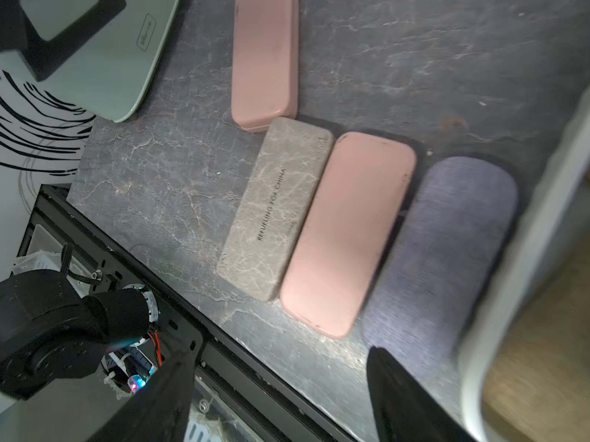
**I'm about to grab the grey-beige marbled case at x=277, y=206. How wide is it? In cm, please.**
about 6.5 cm

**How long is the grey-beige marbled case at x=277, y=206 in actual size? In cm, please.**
about 15.8 cm

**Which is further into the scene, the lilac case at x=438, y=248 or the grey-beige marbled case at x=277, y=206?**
the grey-beige marbled case

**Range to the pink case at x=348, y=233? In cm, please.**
about 20.8 cm

